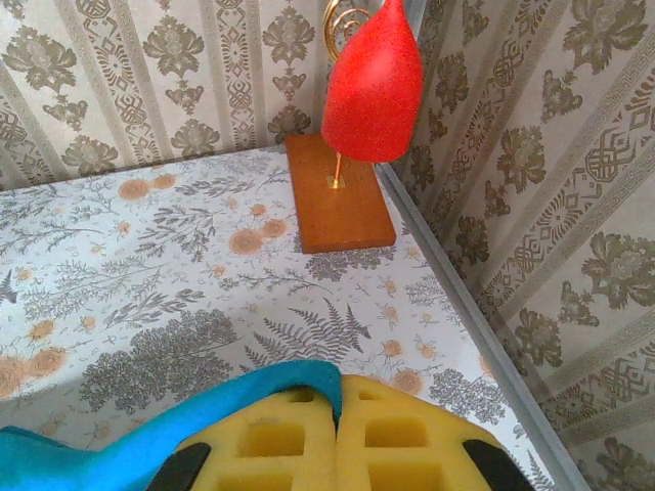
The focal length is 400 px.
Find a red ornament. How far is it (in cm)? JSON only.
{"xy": [375, 92], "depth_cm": 30.4}
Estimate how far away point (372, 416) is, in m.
0.07
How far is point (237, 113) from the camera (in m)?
0.57
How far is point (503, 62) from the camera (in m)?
0.39
